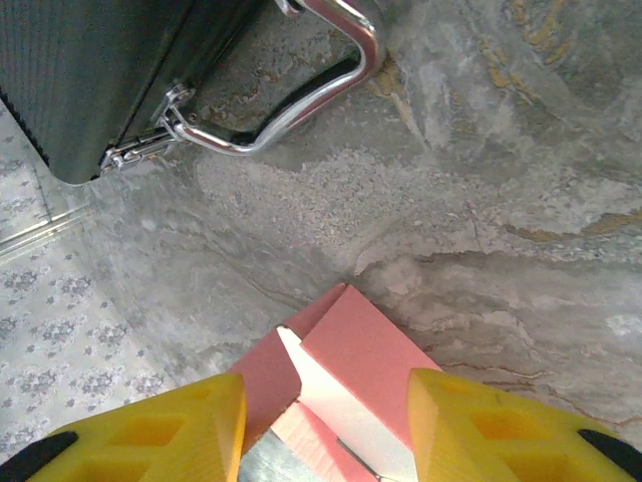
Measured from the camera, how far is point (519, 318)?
5.50 inches

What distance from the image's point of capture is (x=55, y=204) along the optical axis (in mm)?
613

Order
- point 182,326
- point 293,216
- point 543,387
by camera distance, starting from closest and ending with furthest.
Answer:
point 543,387, point 293,216, point 182,326

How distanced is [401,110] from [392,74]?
0.012 m

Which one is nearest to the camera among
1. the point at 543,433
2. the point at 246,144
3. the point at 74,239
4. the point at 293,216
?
the point at 543,433

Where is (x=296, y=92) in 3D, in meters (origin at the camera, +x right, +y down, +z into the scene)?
(-0.010, -0.055, 0.144)

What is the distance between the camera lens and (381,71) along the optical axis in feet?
0.417

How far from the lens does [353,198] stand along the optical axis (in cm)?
16.5

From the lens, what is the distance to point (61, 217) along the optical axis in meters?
0.640

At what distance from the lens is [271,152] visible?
186mm

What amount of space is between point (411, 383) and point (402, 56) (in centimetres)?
9.4

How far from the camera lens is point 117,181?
1.170 feet

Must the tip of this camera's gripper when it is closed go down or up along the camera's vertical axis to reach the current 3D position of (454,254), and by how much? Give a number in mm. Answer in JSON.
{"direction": "up", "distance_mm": 31}

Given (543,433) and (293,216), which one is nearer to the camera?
(543,433)

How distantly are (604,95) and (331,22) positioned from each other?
70mm

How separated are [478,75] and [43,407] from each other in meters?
0.801

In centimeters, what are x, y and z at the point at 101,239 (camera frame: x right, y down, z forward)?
(-29.5, -0.3, 52.1)

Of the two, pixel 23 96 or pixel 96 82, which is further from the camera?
pixel 23 96

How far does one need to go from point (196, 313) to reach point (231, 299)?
0.340ft

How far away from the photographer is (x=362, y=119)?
0.142 metres

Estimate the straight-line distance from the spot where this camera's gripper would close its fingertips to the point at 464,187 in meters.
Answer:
0.078

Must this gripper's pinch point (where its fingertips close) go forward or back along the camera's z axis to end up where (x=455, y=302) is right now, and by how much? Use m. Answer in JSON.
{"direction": "forward", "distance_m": 0.063}

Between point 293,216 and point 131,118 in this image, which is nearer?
point 131,118

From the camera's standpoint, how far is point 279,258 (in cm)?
23.1

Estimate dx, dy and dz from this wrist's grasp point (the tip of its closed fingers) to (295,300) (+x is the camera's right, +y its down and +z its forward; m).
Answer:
(-0.018, 0.002, 0.152)

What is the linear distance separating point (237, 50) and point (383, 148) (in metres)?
0.079

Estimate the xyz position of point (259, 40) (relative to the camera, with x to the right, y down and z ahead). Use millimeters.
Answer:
(-25, -80, 155)
